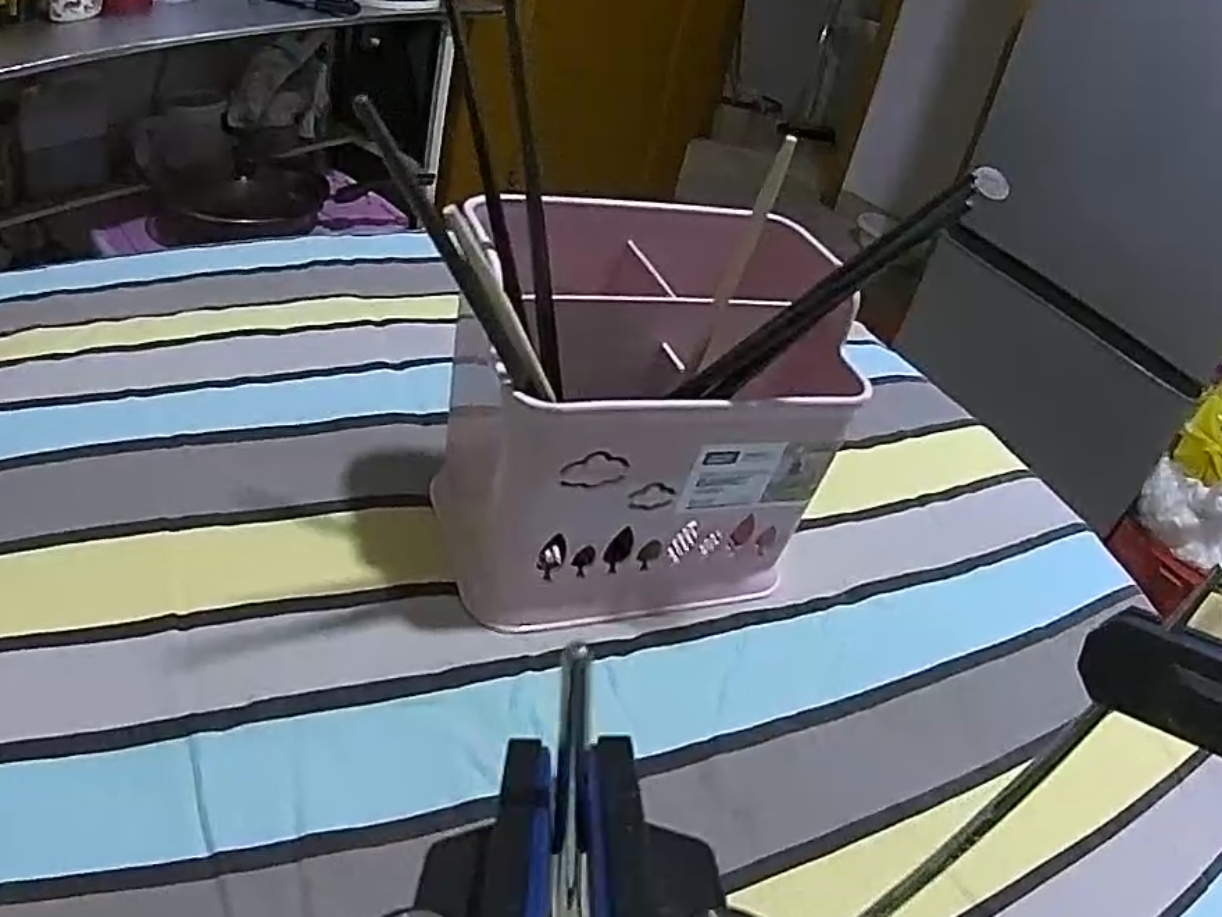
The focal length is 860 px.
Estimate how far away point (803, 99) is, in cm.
361.1
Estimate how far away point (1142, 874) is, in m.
0.291
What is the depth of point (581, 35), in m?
1.593
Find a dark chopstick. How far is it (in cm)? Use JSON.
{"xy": [547, 349], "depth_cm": 28.0}
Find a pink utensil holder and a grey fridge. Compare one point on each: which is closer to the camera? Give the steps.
Pink utensil holder: pixel (617, 499), depth: about 30.7 cm
Grey fridge: pixel (1181, 79), depth: about 80.1 cm
Comparison: 30.7 < 80.1
Closer: pink utensil holder
